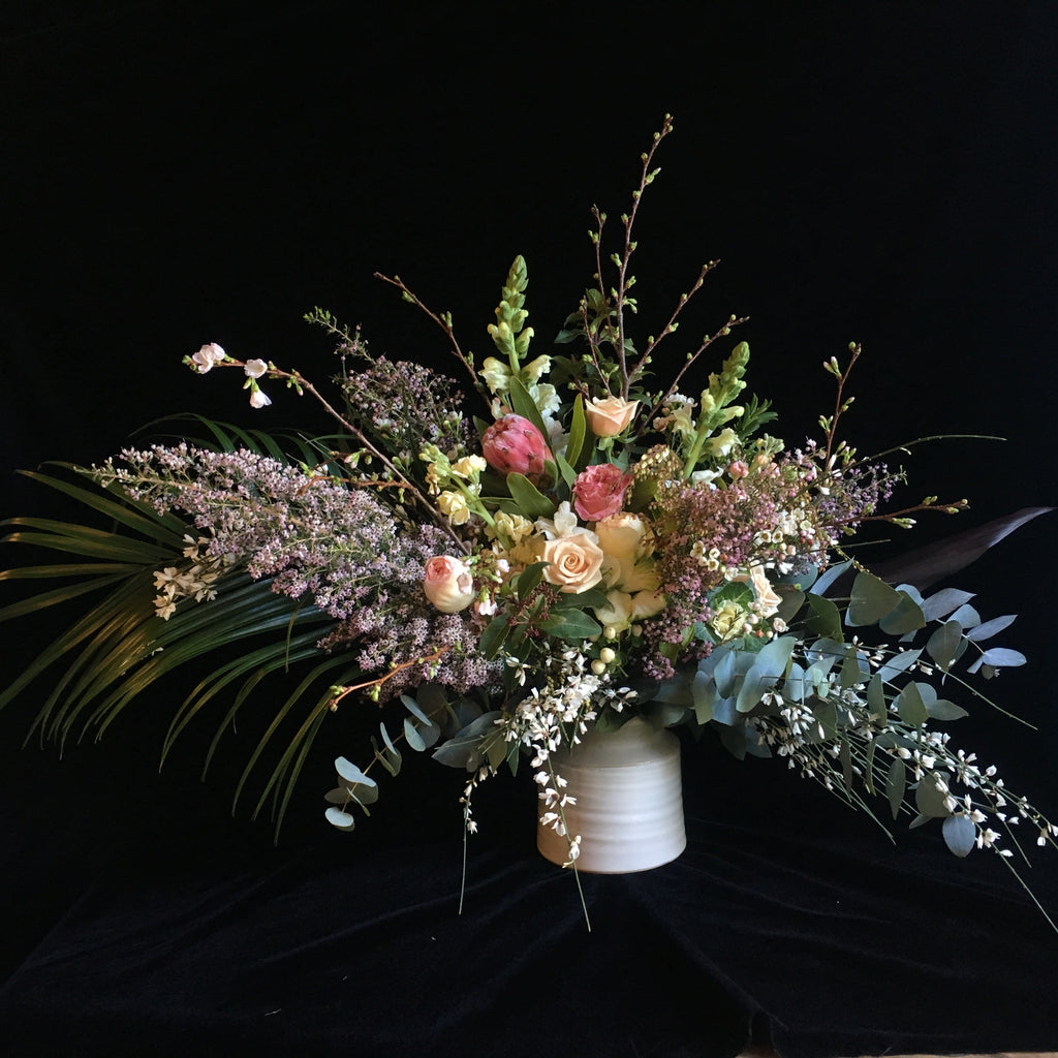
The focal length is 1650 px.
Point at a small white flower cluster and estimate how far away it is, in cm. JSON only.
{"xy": [550, 723], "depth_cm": 177.5}
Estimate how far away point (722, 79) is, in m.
2.292
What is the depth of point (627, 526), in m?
1.733
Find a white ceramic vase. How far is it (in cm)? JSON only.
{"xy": [620, 801], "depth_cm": 189.6}
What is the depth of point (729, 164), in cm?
232.0
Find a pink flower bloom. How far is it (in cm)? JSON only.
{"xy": [517, 447], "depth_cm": 175.9}
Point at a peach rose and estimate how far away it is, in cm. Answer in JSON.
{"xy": [572, 562], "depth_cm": 167.7}
